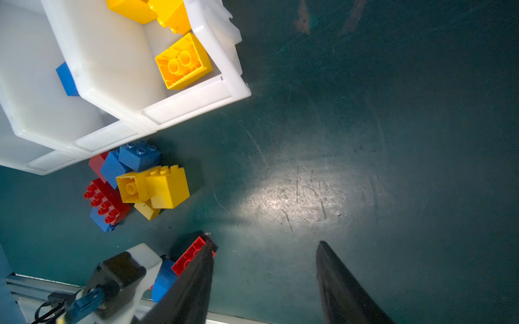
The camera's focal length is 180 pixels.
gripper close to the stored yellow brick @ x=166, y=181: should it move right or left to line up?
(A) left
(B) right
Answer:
A
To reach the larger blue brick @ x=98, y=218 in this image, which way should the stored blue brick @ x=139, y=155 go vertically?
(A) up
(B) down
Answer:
B
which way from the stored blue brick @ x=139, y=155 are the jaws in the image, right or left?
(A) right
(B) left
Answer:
A
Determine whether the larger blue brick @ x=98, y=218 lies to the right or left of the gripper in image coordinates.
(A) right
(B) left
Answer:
B
